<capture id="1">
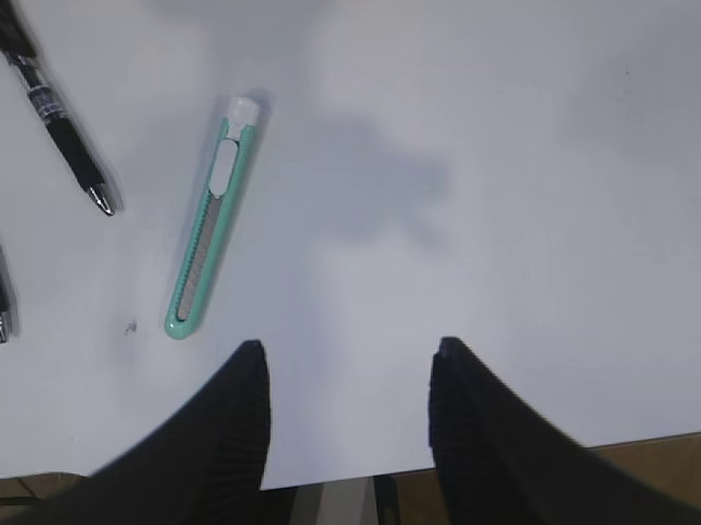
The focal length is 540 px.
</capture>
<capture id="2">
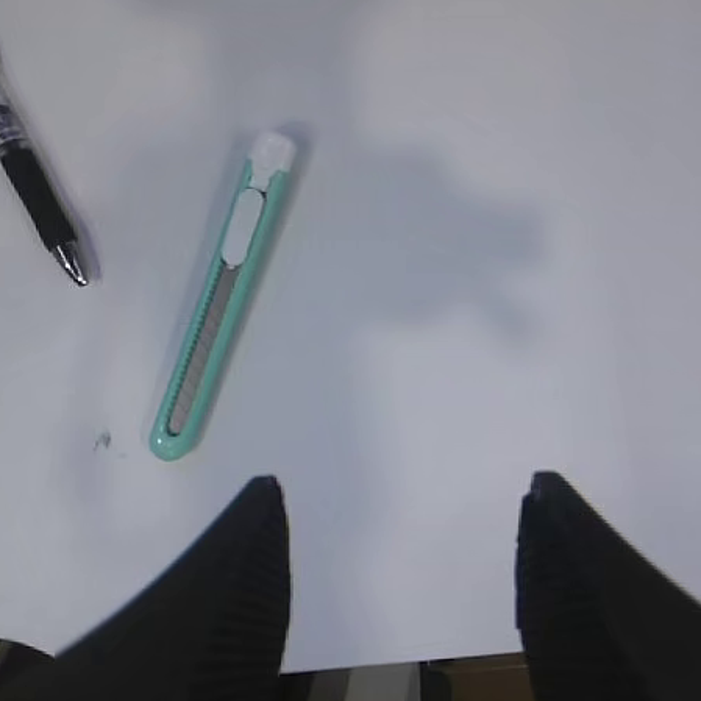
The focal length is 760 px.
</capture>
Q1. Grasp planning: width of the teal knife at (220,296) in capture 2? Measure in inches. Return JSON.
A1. {"result_in": 0.6}

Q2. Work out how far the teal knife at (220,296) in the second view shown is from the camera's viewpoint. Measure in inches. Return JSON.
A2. {"result_in": 11.1}

